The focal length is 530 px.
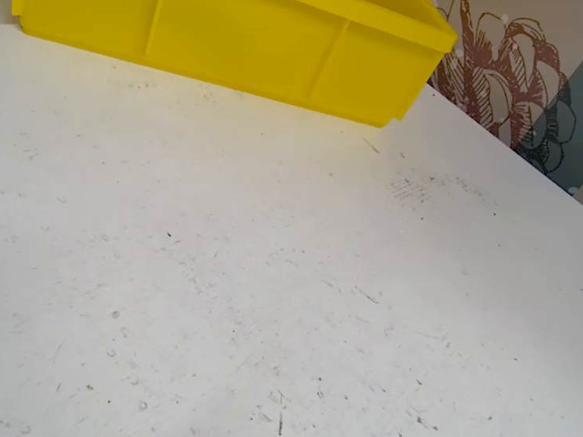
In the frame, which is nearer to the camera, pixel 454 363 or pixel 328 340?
pixel 328 340

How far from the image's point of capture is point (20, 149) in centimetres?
30.8

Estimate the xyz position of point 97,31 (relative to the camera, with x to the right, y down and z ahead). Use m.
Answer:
(-0.150, -0.133, 0.405)

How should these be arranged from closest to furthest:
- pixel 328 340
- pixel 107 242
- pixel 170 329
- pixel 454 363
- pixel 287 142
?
1. pixel 170 329
2. pixel 107 242
3. pixel 328 340
4. pixel 454 363
5. pixel 287 142

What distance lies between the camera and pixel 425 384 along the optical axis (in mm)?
315

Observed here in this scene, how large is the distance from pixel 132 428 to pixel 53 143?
0.608ft

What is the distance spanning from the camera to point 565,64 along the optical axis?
2.156 ft

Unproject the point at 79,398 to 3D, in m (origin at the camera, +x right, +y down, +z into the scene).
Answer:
(-0.092, 0.073, 0.215)

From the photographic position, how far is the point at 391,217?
43.2cm

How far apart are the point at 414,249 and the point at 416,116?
0.749 ft

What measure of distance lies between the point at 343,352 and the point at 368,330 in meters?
0.03

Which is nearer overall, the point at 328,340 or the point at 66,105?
the point at 328,340

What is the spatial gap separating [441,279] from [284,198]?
12.9 centimetres

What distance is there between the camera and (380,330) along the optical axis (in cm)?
33.2

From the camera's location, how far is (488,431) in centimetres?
31.0

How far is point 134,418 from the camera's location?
0.22 m

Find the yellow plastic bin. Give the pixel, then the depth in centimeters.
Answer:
[224, 19], 42.3 centimeters

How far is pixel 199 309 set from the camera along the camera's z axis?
0.919 feet
